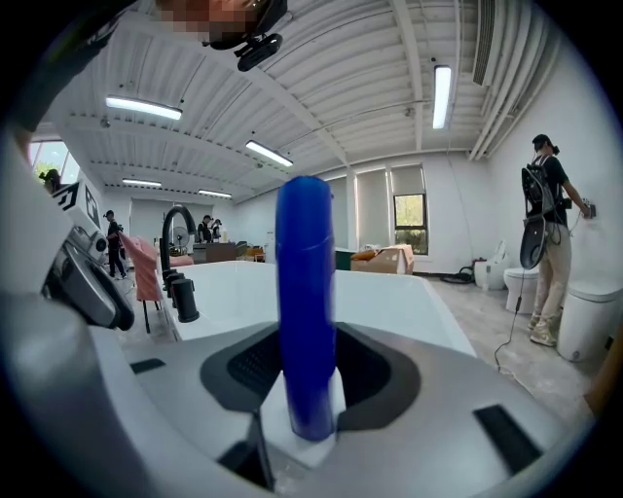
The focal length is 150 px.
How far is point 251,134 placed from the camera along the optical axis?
2370 mm

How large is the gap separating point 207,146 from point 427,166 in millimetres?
4889

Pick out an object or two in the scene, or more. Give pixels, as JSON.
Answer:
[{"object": "bottle", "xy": [306, 291]}]

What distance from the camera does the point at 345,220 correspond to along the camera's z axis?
150.27 inches

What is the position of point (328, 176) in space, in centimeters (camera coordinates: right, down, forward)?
(44.5, -212.6, 398.8)

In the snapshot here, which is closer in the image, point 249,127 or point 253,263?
point 253,263

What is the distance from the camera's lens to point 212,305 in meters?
1.03

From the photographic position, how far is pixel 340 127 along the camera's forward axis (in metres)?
2.33

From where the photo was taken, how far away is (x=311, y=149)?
3053 millimetres

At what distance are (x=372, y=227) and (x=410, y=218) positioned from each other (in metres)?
0.94

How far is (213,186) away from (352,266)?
17.215ft

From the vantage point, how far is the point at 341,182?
12.568 ft

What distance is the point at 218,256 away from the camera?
1.97 metres

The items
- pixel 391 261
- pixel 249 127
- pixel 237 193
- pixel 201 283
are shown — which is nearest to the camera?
pixel 201 283

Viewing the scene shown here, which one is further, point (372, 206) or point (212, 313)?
point (372, 206)

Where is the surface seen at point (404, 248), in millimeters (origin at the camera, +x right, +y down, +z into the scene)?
(1171, -13, 1707)

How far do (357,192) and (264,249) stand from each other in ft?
11.69

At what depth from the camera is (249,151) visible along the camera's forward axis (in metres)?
2.92
